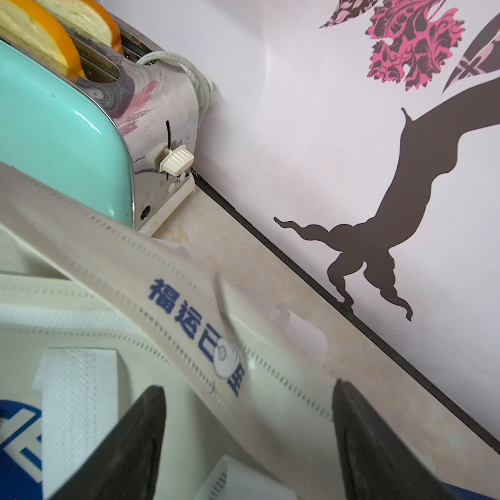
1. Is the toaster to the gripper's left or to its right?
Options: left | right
left
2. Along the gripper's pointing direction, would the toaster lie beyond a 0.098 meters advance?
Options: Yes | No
Yes
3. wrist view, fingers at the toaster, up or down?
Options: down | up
up
